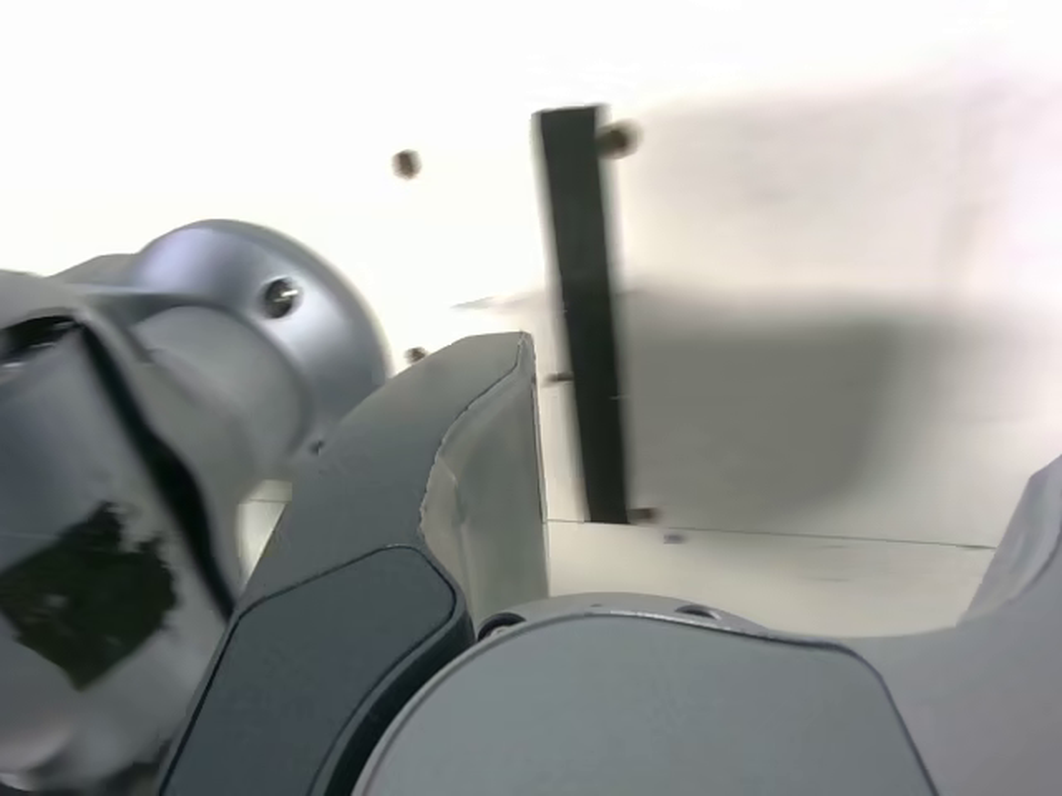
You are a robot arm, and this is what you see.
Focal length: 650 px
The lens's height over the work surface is 0.190 m.
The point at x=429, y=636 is 0.151 m above the work surface.
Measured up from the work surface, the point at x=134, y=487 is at 0.096 m.
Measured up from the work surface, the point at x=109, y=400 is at 0.090 m.
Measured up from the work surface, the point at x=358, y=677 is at 0.157 m.
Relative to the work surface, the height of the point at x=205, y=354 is 0.042 m.
